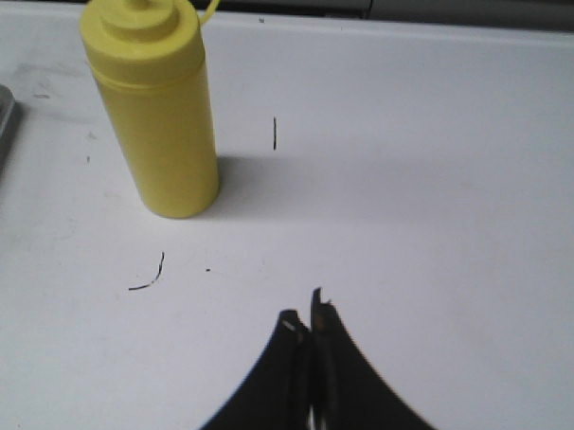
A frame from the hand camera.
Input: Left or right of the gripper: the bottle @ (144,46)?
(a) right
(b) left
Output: (b)
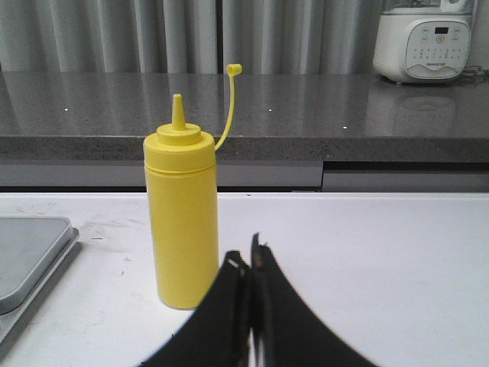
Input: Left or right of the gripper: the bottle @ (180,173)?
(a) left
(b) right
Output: (a)
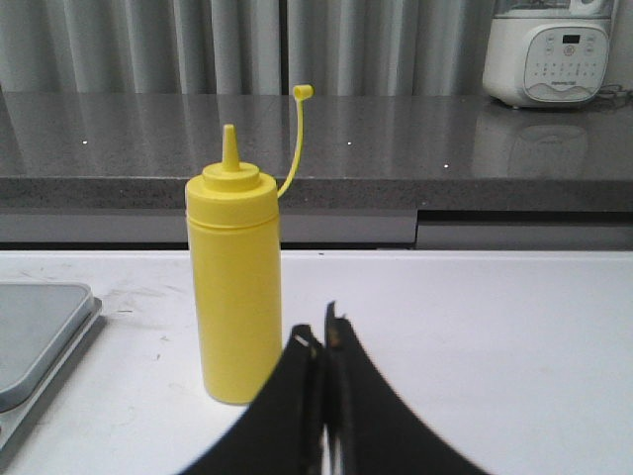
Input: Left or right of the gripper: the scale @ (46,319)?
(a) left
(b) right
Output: (a)
